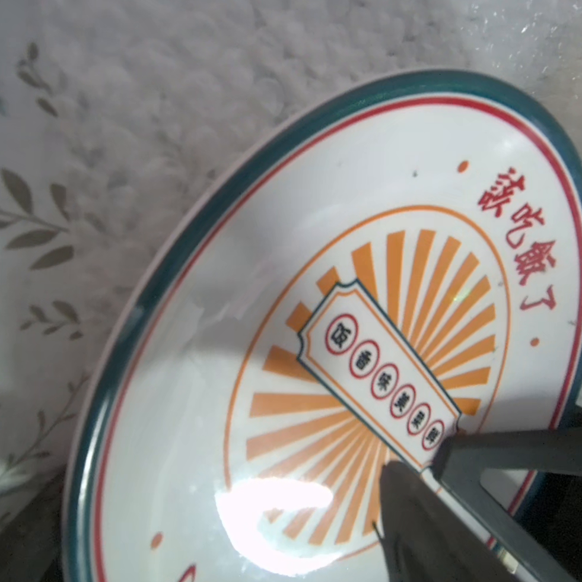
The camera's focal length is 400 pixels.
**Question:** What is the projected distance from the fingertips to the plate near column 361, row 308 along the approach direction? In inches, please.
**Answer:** 1.2 in

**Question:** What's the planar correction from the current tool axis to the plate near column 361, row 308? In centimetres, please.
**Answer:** 3.2 cm right; 2.6 cm up

